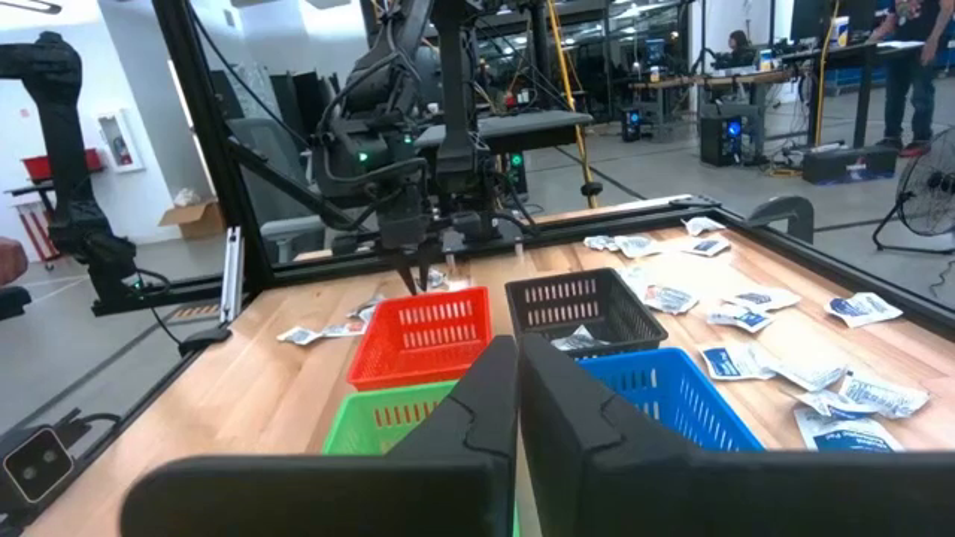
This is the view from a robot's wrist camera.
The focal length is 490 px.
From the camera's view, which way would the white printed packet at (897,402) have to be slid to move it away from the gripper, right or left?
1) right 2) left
1)
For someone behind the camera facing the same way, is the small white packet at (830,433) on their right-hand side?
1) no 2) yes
2)
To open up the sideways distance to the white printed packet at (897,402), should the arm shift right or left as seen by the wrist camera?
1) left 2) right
1)
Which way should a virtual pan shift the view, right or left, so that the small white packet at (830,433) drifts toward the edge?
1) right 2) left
2)
